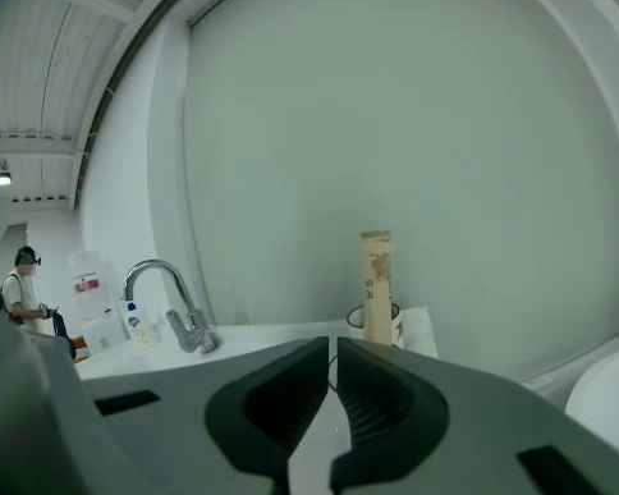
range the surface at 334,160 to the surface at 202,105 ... 66.3 cm
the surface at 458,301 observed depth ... 36.8 cm
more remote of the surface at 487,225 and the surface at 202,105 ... The surface at 202,105
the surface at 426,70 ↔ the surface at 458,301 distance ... 58.1 cm
